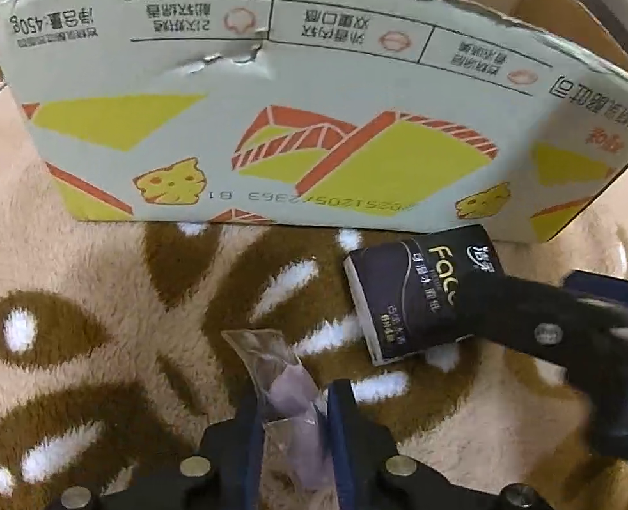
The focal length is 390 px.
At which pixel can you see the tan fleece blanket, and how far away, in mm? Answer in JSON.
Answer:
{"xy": [47, 385], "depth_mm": 121}

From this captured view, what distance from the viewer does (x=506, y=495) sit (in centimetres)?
6.4

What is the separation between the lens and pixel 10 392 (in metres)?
0.12

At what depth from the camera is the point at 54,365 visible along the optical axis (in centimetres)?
12.5

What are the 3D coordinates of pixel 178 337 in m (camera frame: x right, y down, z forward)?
(-0.052, 0.031, 0.144)

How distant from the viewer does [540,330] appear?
8.6 cm

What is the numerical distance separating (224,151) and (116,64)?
0.05 meters

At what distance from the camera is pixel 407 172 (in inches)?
5.52

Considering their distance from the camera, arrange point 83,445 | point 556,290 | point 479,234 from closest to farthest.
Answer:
point 556,290, point 83,445, point 479,234

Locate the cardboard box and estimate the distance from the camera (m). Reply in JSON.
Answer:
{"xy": [302, 129], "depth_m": 0.119}

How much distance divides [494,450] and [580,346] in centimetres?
10.4

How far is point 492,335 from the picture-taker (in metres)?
0.10

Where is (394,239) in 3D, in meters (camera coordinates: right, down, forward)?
(0.037, -0.008, 0.181)

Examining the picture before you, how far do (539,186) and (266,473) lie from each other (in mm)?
162

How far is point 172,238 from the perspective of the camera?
6.25 inches

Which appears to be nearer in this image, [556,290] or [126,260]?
[556,290]

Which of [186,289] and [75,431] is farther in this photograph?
[186,289]

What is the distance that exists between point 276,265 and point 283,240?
0.039 ft

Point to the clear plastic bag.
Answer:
(283, 385)

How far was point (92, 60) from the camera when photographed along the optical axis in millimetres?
85
